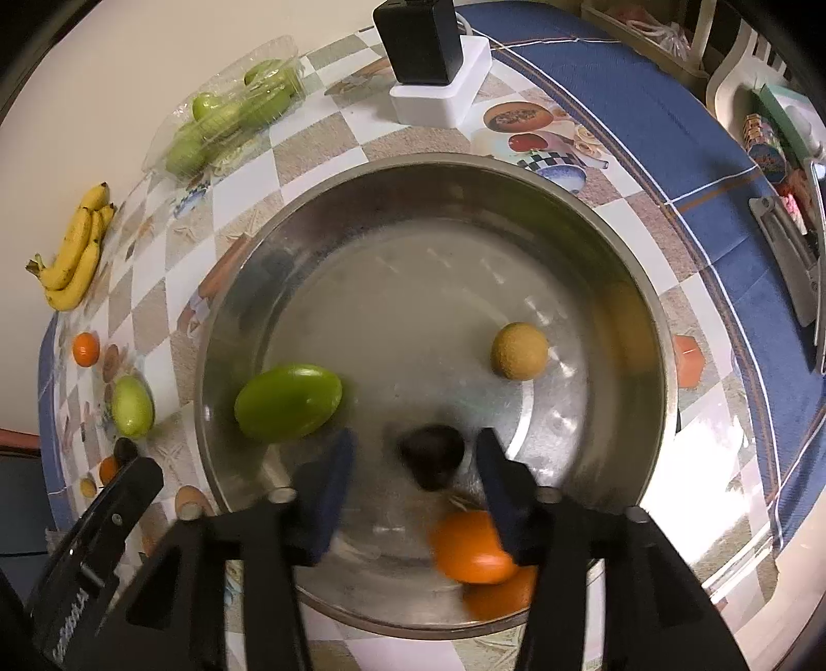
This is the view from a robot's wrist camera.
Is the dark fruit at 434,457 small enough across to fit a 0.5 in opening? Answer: no
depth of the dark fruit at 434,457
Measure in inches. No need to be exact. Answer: It's roughly 5 in from the lens.
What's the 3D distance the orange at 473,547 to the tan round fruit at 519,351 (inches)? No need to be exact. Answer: 3 in or so.
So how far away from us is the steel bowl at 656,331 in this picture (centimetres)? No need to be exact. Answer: Looks like 10 cm.
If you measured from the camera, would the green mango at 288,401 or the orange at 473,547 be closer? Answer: The orange is nearer.
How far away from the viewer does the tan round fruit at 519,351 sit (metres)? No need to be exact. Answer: About 0.12 m.
